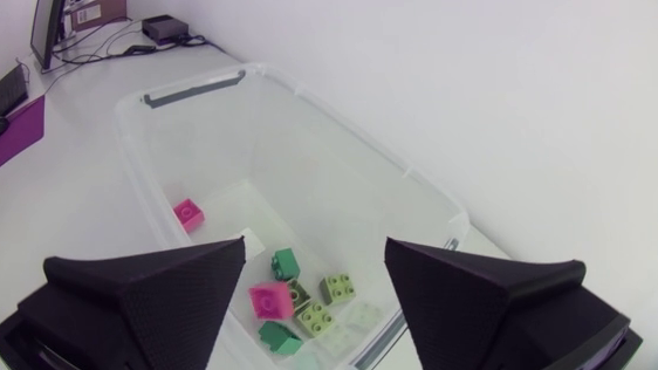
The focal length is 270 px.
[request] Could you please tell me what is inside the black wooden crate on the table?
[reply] The container is actually a translucent plastic bin rather than a black wooden crate, and it holds toy building bricks.
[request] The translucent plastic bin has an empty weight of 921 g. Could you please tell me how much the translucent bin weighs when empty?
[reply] The translucent bin weighs 921 g when empty.
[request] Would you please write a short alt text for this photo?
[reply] A robot gripper hovers over a clear plastic bin with a few colourful toy bricks scattered across its bottom.
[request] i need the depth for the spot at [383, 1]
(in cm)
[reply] 37.5
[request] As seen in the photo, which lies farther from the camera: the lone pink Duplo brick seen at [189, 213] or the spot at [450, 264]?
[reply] lone pink Duplo brick seen at [189, 213]
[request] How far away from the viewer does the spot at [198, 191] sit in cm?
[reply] 32.6
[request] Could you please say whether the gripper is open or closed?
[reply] It is open.
